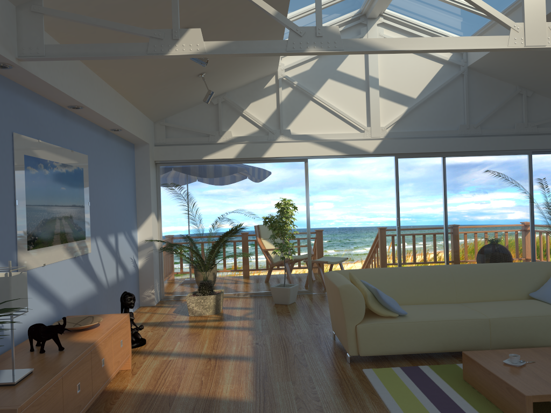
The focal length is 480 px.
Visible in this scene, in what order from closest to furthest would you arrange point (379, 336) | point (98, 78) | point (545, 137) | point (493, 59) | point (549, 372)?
point (549, 372)
point (379, 336)
point (98, 78)
point (493, 59)
point (545, 137)

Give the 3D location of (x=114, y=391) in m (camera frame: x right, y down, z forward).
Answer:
(-1.16, 1.33, 3.45)

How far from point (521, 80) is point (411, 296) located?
167 inches

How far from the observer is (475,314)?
3.93 metres

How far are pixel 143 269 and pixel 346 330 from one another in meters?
3.53

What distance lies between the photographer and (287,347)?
14.3ft

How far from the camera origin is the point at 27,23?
2.87 meters

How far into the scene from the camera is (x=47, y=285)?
3.63 meters

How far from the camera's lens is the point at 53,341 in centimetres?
314

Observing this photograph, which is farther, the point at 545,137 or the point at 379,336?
the point at 545,137

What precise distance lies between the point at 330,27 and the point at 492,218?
5.17 m

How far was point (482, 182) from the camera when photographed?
706 cm

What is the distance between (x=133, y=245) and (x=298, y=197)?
2.41 meters

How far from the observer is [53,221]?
12.3ft

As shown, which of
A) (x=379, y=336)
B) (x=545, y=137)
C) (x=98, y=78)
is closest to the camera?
(x=379, y=336)

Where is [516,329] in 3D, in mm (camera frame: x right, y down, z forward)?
(1943, 996, 3850)

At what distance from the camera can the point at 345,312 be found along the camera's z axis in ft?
12.6

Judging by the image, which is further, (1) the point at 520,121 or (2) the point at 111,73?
(1) the point at 520,121

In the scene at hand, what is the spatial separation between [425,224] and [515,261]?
4.79ft

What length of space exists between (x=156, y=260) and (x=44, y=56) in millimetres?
4138

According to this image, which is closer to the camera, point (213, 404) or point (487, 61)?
point (213, 404)

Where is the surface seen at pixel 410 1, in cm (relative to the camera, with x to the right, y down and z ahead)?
(182, -275, 642)

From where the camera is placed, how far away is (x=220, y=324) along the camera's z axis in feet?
17.5
